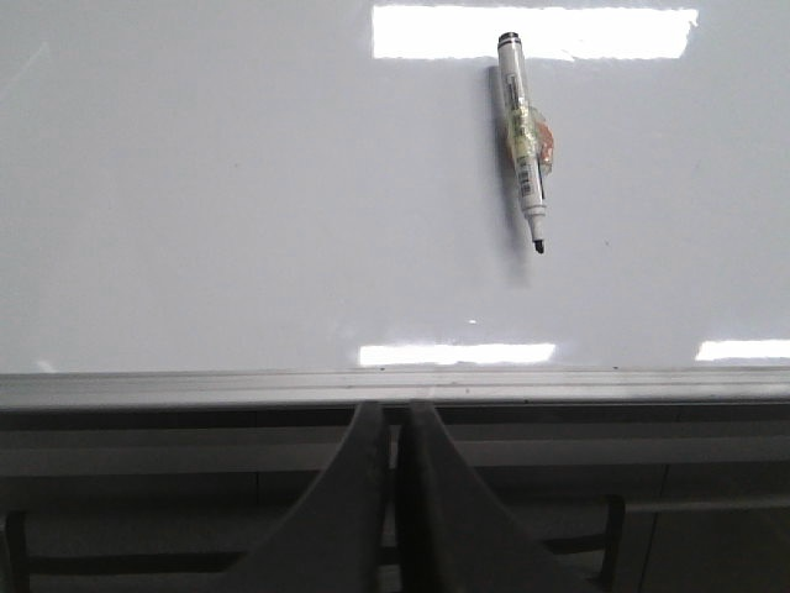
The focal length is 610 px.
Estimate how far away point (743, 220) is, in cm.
38.5
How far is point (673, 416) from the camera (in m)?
0.361
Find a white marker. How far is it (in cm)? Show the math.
Pixel: (522, 132)
Opposite edges: (504, 33), (544, 245)
Span in the image = sqrt((544 - 504)^2 + (245 - 33)^2) = 216 px
Actual span: about 13.2 cm
Distance = focal length * actual span / span in the image = 610 * 13.2 / 216 = 37.3 cm
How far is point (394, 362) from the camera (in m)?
0.342
